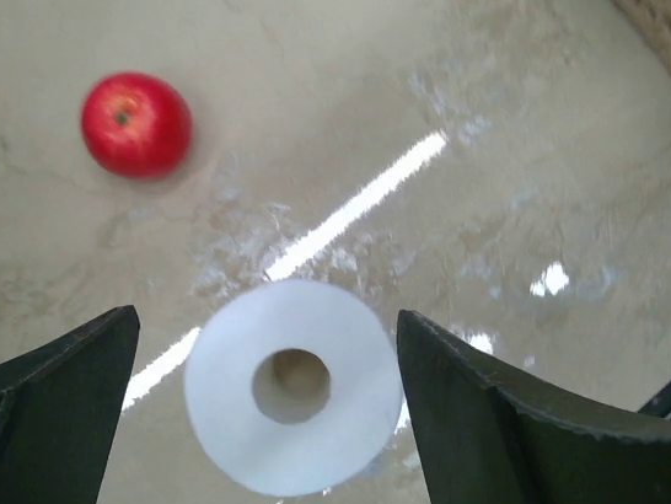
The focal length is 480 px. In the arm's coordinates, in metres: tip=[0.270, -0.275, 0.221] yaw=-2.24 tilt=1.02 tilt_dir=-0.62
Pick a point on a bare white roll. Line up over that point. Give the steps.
Bare white roll: at (288, 457)
Going straight down, the gripper lands at: (290, 321)
Offset right in the picture: about -0.001 m
Offset up in the picture: about -0.066 m
Picture right, in the arm's axes = (cos(yaw), sin(yaw)) = (cos(-2.24), sin(-2.24)) = (-0.620, -0.784)
Picture up, in the arm's axes = (-sin(yaw), cos(yaw)) = (0.784, -0.620)
Move = offset right * picture right + offset up * picture up = -0.001 * (-0.620, -0.784) + (-0.066) * (0.784, -0.620) = (-0.051, 0.042) m
Goal = tip + move = (0.270, -0.275) + (-0.051, 0.042) = (0.219, -0.233) m
Distance to move = sqrt((-0.051)^2 + 0.042^2) = 0.066 m
Lined up already (within 0.02 m)? 0.066 >= 0.02, so no
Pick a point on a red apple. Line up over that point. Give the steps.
Red apple: at (134, 116)
Going straight down, the gripper lands at: (290, 321)
Offset right in the picture: about -0.107 m
Offset up in the picture: about 0.135 m
Picture right, in the arm's axes = (cos(yaw), sin(yaw)) = (cos(-2.24), sin(-2.24)) = (-0.620, -0.784)
Picture up, in the arm's axes = (-sin(yaw), cos(yaw)) = (0.784, -0.620)
Move = offset right * picture right + offset up * picture up = -0.107 * (-0.620, -0.784) + 0.135 * (0.784, -0.620) = (0.172, 0.000) m
Goal = tip + move = (0.270, -0.275) + (0.172, 0.000) = (0.442, -0.275) m
Distance to move = sqrt(0.172^2 + 0.000^2) = 0.172 m
Lined up already (within 0.02 m)? 0.172 >= 0.02, so no
